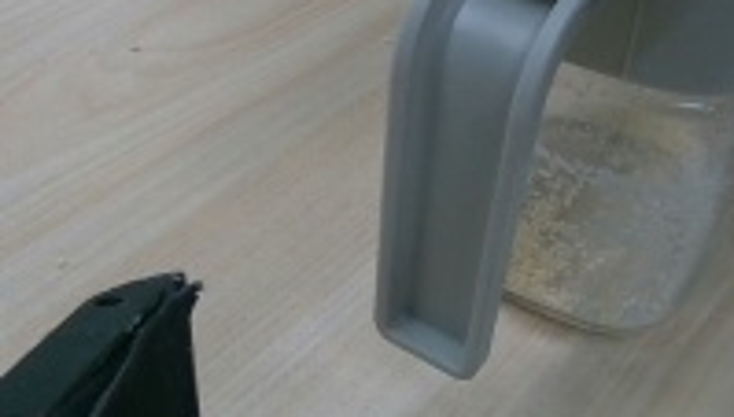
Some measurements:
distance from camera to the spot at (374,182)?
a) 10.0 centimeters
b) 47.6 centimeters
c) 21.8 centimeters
c)
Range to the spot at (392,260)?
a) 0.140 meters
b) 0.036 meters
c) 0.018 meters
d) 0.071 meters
a)
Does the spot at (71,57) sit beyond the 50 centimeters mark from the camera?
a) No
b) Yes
a)
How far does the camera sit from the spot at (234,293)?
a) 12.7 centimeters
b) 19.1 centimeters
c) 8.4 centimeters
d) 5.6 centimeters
b)
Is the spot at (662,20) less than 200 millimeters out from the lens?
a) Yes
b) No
a)
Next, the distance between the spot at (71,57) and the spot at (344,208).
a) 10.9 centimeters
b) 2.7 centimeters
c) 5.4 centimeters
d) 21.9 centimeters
a)
